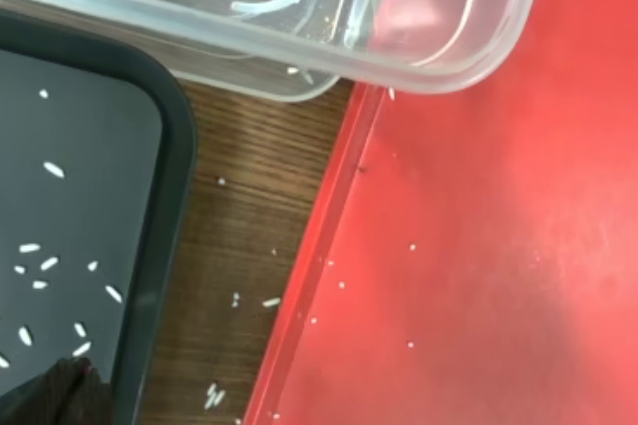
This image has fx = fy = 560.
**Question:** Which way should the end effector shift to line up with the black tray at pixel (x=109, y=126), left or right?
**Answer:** Pretty sure it's left.

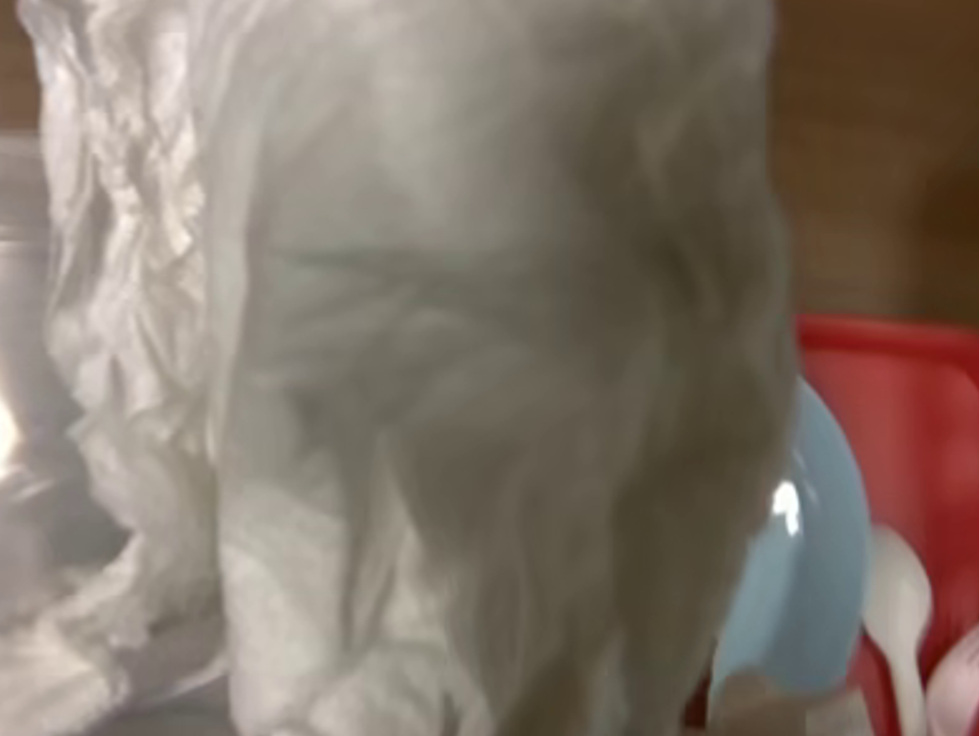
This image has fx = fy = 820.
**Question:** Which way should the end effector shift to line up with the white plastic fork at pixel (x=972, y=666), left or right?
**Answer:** Pretty sure it's right.

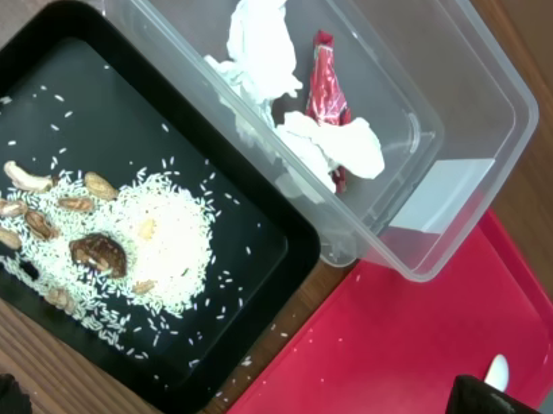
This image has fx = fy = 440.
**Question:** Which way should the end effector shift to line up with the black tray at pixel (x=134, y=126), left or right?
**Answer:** Pretty sure it's left.

